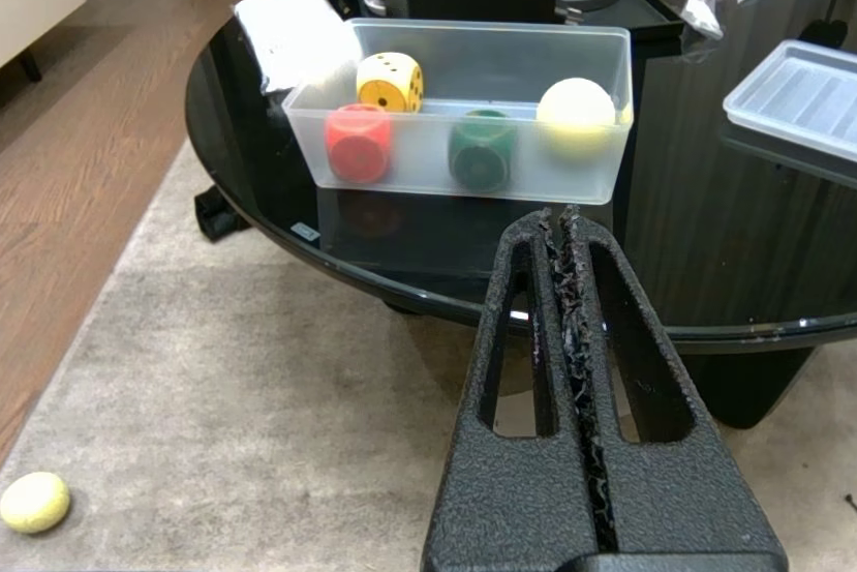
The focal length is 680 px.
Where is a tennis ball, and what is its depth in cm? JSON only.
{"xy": [34, 502], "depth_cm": 74.5}
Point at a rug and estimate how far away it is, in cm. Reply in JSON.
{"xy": [263, 424], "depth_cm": 87.8}
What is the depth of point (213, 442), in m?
0.860
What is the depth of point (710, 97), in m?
0.662
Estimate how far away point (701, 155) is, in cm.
58.6
